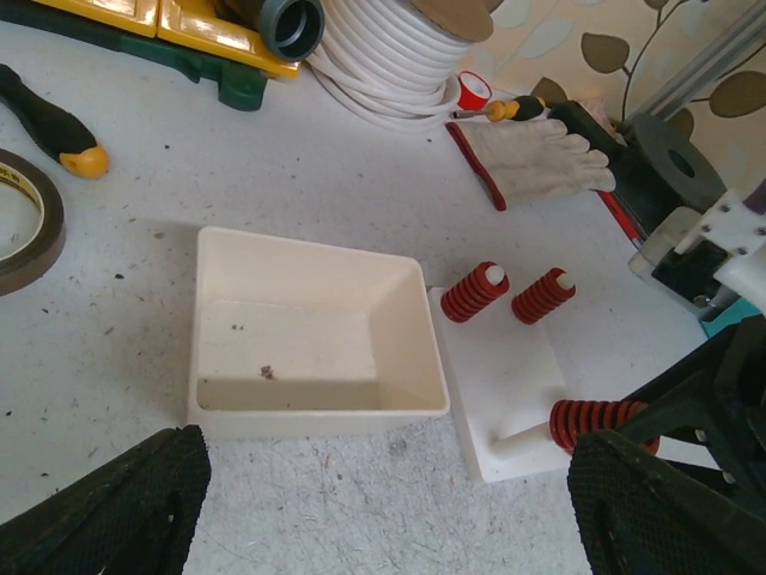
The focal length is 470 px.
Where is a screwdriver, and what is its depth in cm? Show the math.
Position in the image: (60, 134)
Edges: (34, 141), (60, 108)
Size in the image = √((60 − 34)² + (141 − 108)²) = 42 px
Real size ≈ 2.7 cm
Distance = focal length × real size ÷ size in the image = 470 × 2.7 ÷ 42 = 30.2 cm
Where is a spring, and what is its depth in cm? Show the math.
Position in the image: (487, 282)
Edges: (464, 278), (484, 306)
Size in the image = √((484 − 464)² + (306 − 278)²) = 34 px
Real size ≈ 2.7 cm
Distance = focal length × real size ÷ size in the image = 470 × 2.7 ÷ 34 = 37.3 cm
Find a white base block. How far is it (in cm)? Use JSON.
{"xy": [506, 383], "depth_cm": 38.3}
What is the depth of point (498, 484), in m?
0.350
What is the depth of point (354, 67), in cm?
46.5
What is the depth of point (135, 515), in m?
0.070
